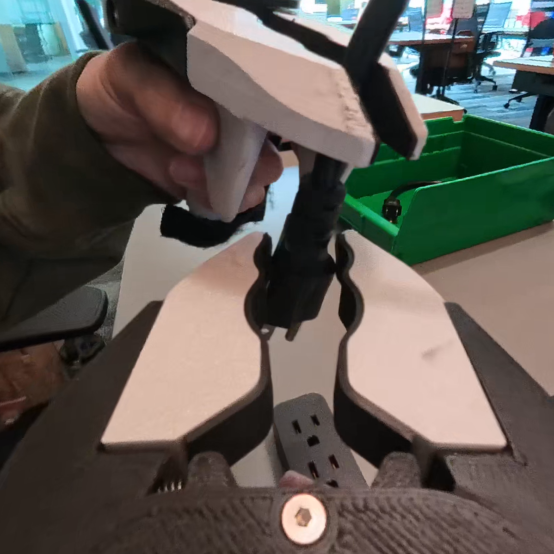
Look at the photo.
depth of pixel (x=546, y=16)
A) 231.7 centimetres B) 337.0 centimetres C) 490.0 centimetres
B
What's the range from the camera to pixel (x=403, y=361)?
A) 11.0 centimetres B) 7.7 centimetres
B
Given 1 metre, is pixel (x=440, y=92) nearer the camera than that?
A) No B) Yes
A
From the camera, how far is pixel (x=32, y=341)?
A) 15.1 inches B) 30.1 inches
A
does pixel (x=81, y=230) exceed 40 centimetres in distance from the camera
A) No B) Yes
A
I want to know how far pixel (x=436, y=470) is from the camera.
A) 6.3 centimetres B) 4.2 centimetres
A
